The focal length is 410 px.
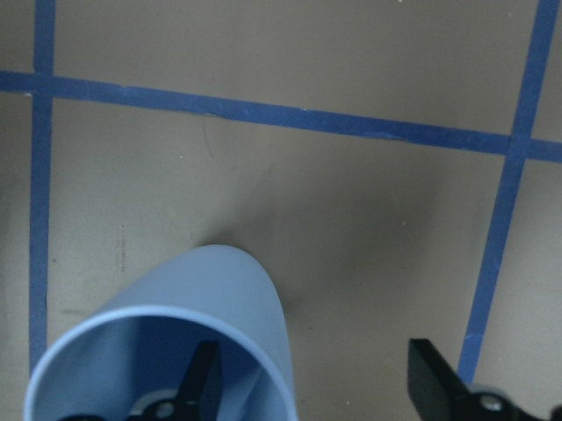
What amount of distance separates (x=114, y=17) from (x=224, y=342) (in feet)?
0.54

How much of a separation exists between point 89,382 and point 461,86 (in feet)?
0.65

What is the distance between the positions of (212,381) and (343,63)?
14.7 cm

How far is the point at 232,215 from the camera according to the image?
206 mm

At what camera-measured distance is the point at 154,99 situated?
0.642 ft

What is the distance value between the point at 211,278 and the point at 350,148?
9.4cm

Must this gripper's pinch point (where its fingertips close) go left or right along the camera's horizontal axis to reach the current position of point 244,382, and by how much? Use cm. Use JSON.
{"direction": "left", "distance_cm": 2.9}

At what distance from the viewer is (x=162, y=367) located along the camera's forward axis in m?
0.18

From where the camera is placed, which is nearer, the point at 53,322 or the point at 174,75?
the point at 174,75

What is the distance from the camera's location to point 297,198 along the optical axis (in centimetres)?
20.3

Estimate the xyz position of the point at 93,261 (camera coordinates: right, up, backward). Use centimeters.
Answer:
(-9.8, -2.6, -21.2)

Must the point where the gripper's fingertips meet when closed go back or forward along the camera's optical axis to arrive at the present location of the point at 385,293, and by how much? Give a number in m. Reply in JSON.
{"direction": "forward", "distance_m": 0.051}

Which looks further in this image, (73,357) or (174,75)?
(174,75)

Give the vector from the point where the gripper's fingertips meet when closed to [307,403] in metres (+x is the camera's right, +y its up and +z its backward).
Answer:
(0.002, -0.048, -0.064)

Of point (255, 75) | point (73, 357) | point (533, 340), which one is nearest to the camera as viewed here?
point (73, 357)

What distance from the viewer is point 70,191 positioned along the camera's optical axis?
205 mm

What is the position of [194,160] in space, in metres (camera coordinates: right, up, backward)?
(-0.043, 0.026, -0.201)

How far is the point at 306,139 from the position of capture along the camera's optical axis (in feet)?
0.65

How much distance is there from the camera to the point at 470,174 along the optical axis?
200mm

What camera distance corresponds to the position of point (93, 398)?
14.1 centimetres

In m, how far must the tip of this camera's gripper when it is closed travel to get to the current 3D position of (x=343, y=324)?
0.06

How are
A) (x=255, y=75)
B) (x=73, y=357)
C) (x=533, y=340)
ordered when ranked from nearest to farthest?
(x=73, y=357), (x=255, y=75), (x=533, y=340)

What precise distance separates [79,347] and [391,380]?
0.523ft

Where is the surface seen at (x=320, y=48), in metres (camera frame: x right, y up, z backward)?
(0.018, 0.076, -0.190)

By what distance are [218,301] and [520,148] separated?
162 millimetres

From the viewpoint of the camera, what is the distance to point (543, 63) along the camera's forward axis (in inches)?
7.42
